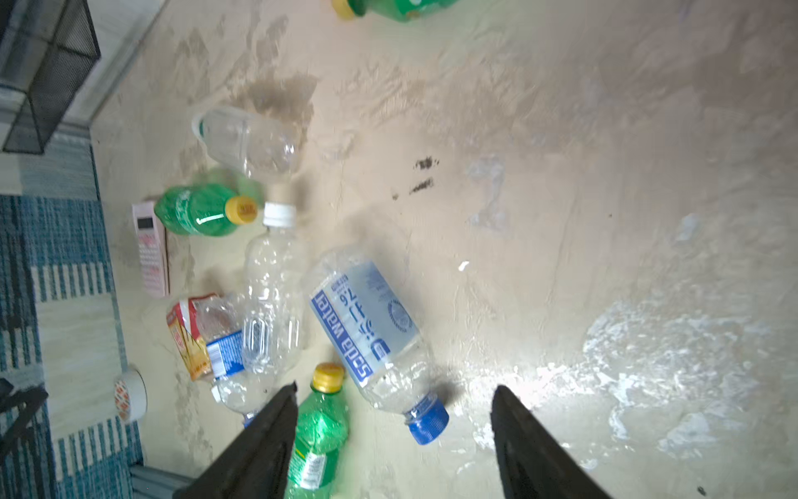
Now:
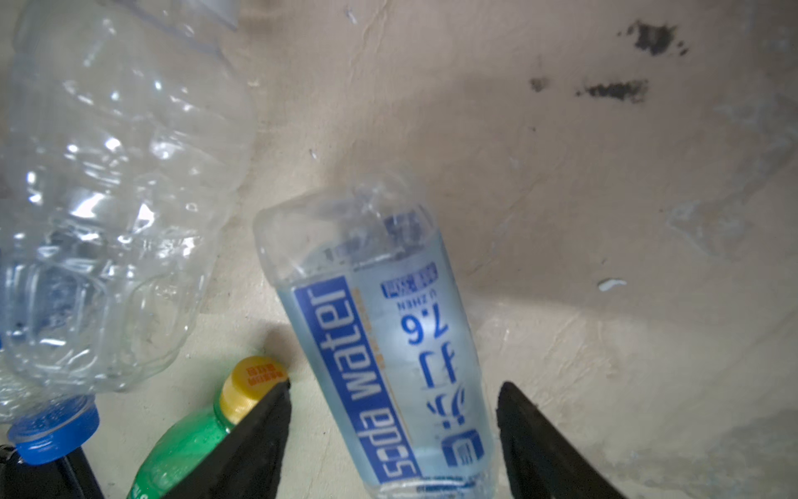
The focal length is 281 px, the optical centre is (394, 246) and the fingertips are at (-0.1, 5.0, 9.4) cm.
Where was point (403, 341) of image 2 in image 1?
[342, 305]
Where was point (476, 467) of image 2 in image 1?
[387, 357]
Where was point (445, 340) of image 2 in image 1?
[356, 301]
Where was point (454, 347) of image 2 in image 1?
[361, 303]
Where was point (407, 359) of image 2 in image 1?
[346, 312]
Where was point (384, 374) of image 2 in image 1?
[342, 322]
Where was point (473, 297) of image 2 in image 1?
[407, 296]
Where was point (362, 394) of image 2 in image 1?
[339, 334]
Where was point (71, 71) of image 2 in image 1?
[256, 257]
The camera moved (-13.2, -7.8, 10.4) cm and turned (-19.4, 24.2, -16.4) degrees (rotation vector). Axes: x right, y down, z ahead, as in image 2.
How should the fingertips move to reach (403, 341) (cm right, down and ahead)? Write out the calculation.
In image 1: (342, 305)
Lens distortion: small
Without the rotation = (342, 305) rotated by (19.4, -24.2, 16.4) degrees = (197, 170)
Disparity in x = 197 - 403 = -206 px
Pixels from centre = 197 - 394 = -197 px
Depth = (focal length * move right - pixels from centre * move ahead) / disparity = (281 * (-13.2) - (-197) * 10.4) / (-206) = (-3709.2 - (-2048.8)) / (-206) = -1660.4 / (-206) = 8.1 cm
Right of the camera = (x - centre x) * depth / focal length = (403 - 394) * 8.1 / 281 = 0.3 cm
Down from the camera = (y - centre y) * depth / focal length = (341 - 246) * 8.1 / 281 = 2.7 cm
Offset = (right, down, depth) - fingertips = (0.3, 2.7, 8.1) - (-0.1, 5.0, 9.4) = (0.4, -2.3, -1.3) cm
Between the fingers? no
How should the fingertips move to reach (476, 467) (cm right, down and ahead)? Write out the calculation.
In image 1: (387, 357)
Lens distortion: small
Without the rotation = (387, 357) rotated by (19.4, -24.2, 16.4) degrees = (245, 239)
Disparity in x = 245 - 476 = -231 px
Pixels from centre = 245 - 394 = -149 px
Depth = (focal length * move right - pixels from centre * move ahead) / disparity = (281 * (-13.2) - (-149) * 10.4) / (-231) = (-3709.2 - (-1549.6)) / (-231) = -2159.6 / (-231) = 9.3 cm
Right of the camera ~ 2.8 cm
Down from the camera ~ 6.9 cm
Offset = (right, down, depth) - fingertips = (2.8, 6.9, 9.3) - (-0.1, 5.0, 9.4) = (2.9, 1.9, -0.1) cm
Between the fingers? maybe
